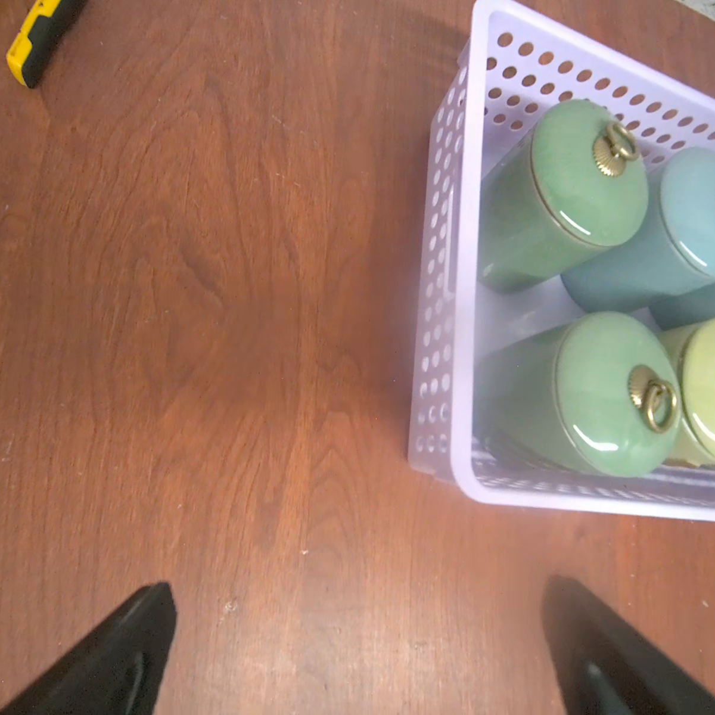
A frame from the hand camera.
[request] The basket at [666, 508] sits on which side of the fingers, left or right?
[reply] Horizontally, the basket at [666, 508] is offset from the gripper to the right.
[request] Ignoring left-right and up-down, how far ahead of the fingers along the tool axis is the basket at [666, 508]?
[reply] Looking down the gripper's axis, the fingertips are behind the basket at [666, 508] by 89 mm.
